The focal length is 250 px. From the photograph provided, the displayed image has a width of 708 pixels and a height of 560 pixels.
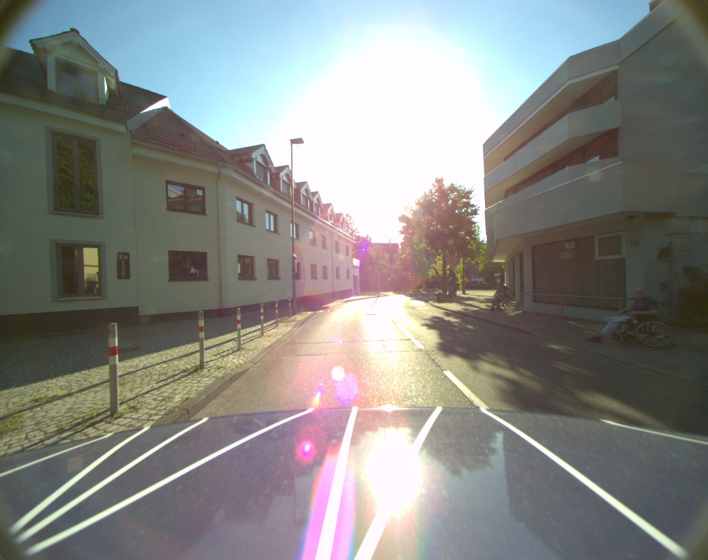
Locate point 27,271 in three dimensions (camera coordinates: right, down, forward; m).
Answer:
(-10.30, -0.34, 7.80)

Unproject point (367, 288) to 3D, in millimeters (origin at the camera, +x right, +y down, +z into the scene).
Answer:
(1820, 789, 37732)

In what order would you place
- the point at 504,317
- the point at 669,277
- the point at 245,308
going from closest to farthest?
the point at 669,277 → the point at 504,317 → the point at 245,308

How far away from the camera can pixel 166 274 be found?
9947mm

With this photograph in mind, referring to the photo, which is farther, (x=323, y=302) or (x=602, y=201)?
(x=323, y=302)

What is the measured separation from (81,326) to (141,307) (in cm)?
166

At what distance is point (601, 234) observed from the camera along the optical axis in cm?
829

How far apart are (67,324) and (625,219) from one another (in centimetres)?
1730

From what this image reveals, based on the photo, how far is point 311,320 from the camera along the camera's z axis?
37.7 feet

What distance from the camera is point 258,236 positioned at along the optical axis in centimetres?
1370

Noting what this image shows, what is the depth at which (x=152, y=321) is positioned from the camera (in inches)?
381

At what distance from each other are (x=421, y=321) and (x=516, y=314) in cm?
483

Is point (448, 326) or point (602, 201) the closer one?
point (602, 201)

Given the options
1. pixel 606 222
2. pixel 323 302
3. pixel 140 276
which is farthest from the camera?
pixel 323 302

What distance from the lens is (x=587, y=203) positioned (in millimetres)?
7395

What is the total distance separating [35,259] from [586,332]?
57.1 ft

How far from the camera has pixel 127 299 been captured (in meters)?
9.24

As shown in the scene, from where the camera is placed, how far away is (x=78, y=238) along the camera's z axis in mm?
8475

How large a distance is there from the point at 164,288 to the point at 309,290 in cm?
1075

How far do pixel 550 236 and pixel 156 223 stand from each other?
1555 centimetres

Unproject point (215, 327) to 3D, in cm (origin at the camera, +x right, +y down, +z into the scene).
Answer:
(-539, 172, 954)

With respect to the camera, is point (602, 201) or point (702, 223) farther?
point (702, 223)

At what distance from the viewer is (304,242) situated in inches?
755
